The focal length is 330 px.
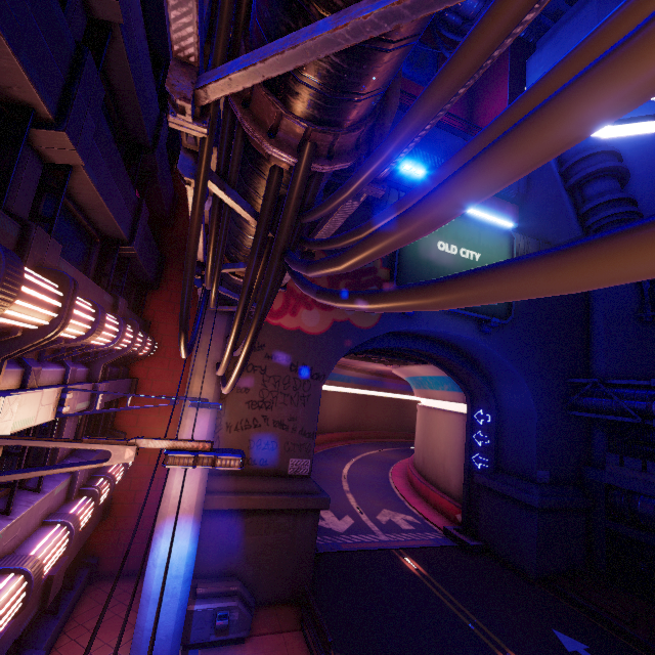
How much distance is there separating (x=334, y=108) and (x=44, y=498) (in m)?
9.23

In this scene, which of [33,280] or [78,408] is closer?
[33,280]

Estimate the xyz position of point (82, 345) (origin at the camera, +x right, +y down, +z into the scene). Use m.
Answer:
(-5.11, 0.37, 6.83)

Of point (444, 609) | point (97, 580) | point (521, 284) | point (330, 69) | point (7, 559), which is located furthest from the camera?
point (444, 609)

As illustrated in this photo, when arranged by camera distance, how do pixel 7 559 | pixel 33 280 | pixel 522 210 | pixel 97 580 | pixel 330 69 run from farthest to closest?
pixel 522 210 > pixel 97 580 > pixel 7 559 > pixel 33 280 > pixel 330 69

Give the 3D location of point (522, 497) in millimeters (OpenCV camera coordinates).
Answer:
(10725, 9374, 18016)

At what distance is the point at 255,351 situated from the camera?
45.2 feet

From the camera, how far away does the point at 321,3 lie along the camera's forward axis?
2.17 meters

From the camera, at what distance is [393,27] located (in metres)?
1.91

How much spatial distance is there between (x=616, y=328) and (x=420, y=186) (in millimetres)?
25347

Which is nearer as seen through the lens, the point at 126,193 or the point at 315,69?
the point at 315,69

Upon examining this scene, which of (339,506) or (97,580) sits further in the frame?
(339,506)

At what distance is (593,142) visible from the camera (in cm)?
2008

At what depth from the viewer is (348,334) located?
1536 centimetres

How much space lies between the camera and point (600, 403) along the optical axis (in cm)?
1806

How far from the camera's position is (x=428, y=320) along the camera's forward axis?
55.8 feet

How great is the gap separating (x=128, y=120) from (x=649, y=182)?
29286 millimetres

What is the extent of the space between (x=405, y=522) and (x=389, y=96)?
83.1ft

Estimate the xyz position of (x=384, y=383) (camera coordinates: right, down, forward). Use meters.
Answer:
(10.42, 10.23, 60.09)

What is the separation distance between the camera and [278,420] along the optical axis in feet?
45.2

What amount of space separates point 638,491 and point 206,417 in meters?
21.7

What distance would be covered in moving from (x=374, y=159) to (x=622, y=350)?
25238mm

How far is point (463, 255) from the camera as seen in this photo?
17516 millimetres
